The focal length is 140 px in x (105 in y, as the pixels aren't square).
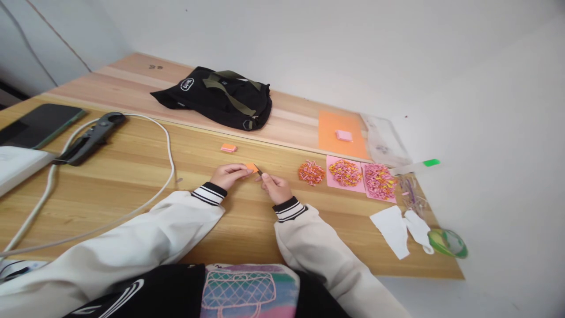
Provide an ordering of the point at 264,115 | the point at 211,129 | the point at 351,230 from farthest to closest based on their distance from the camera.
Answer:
the point at 264,115 > the point at 211,129 > the point at 351,230

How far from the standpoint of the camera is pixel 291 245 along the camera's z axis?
10.89 inches

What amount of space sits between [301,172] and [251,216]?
19.7 centimetres

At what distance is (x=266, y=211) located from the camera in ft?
1.082

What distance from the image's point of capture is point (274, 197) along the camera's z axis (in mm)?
294

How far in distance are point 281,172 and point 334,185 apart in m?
0.170

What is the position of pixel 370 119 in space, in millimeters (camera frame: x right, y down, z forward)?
(433, -256, 672)

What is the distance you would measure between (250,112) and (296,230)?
1.519 ft

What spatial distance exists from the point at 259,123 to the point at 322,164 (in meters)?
0.271

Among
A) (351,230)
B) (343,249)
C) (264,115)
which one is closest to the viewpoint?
(343,249)

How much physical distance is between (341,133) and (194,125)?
1.672ft

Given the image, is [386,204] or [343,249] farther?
[386,204]

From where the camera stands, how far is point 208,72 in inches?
18.38

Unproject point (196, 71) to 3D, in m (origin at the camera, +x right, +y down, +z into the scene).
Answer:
(-0.277, -0.383, 0.459)

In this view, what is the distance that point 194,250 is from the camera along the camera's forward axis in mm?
258

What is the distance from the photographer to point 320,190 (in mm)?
398

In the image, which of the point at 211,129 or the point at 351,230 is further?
the point at 211,129

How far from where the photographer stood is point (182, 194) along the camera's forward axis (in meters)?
0.251

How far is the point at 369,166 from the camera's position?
18.88 inches

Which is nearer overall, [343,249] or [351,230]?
[343,249]

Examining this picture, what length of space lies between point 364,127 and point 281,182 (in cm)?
55.6

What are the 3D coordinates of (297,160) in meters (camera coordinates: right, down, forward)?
(0.051, 0.005, 0.434)

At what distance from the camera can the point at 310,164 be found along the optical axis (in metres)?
0.434
